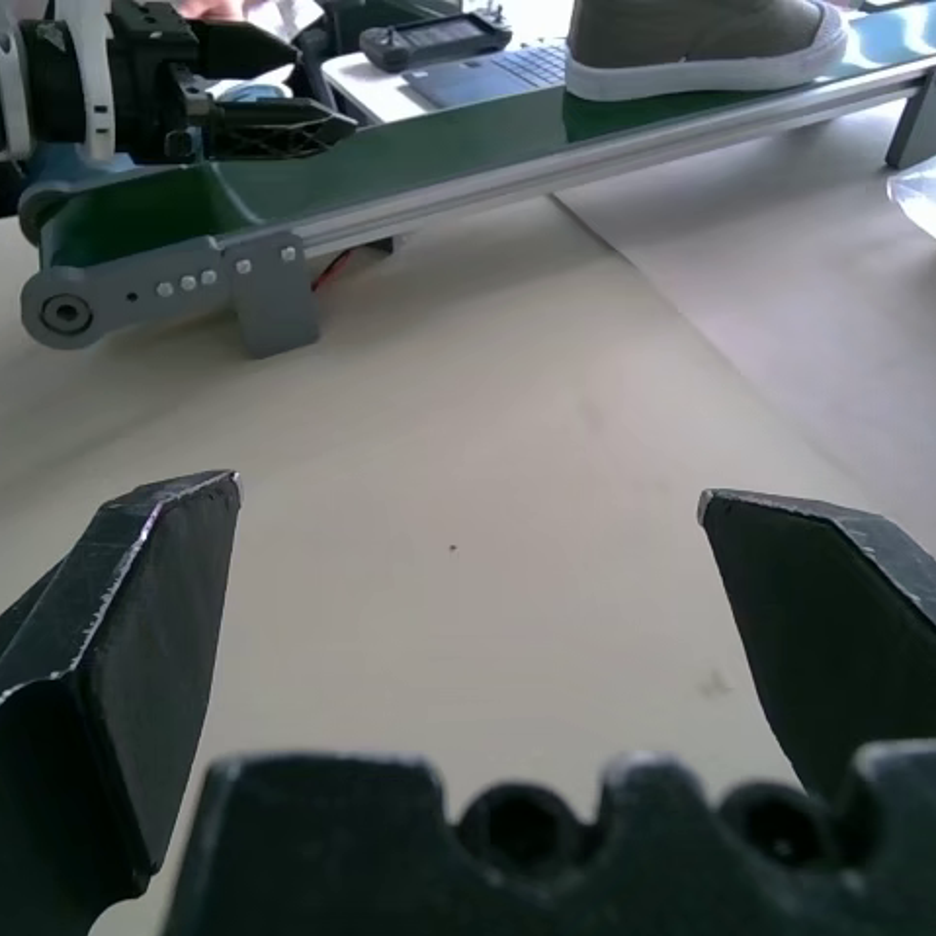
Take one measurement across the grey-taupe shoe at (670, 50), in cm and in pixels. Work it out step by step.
Real size ~ 16.1 cm
Edge pixels: (569, 50), (843, 50)
Apparent size = 843 - 569 = 274 px
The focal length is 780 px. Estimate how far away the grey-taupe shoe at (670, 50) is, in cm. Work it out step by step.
Distance from the camera = focal length * real size / apparent size = 780 * 16.1 / 274 = 45.8 cm
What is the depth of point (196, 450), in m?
0.371
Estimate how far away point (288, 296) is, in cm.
39.6
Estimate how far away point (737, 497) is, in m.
0.095
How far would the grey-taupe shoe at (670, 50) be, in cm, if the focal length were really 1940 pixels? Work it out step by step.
Distance from the camera = focal length * real size / apparent size = 1940 * 16.1 / 274 = 114.0 cm
